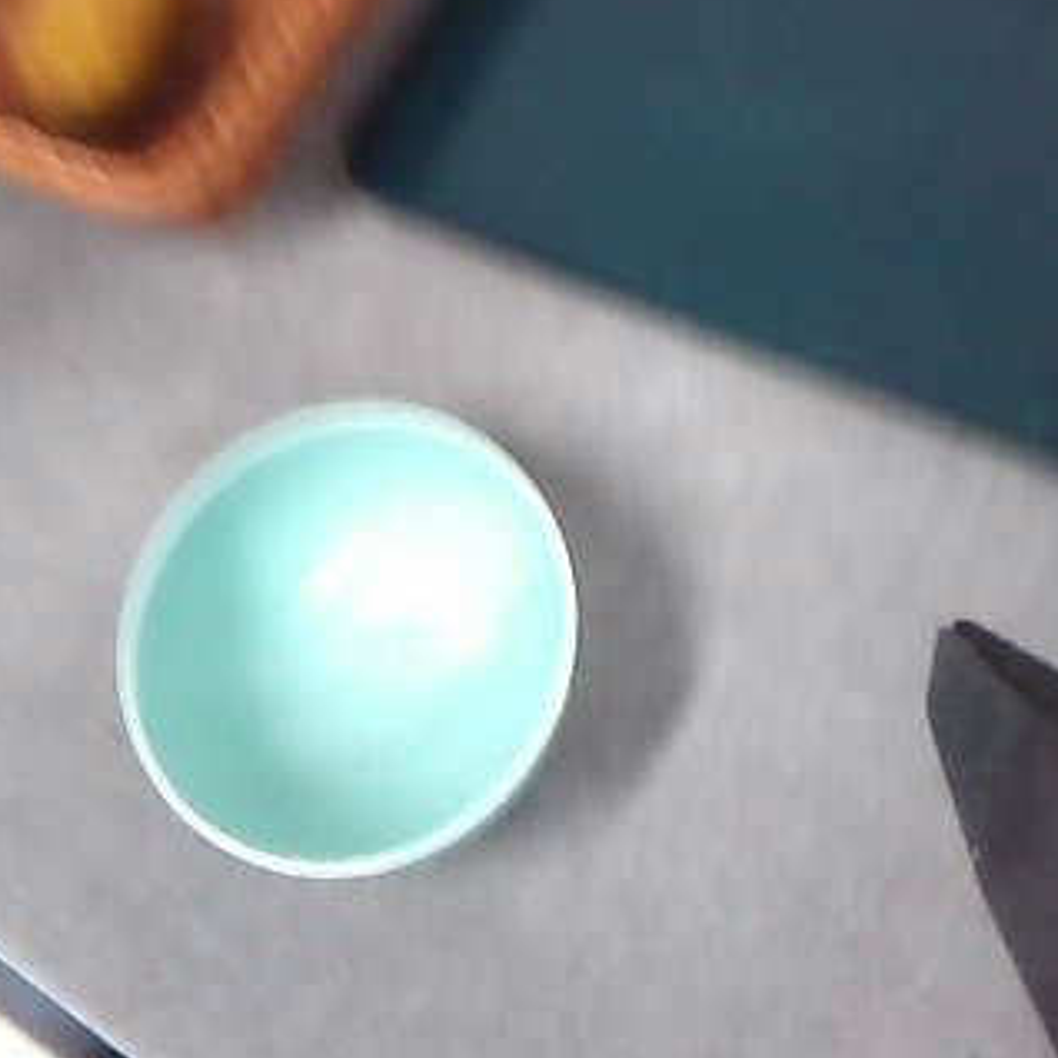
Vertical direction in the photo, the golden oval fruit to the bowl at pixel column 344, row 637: down.
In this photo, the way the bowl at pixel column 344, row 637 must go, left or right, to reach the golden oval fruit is left.
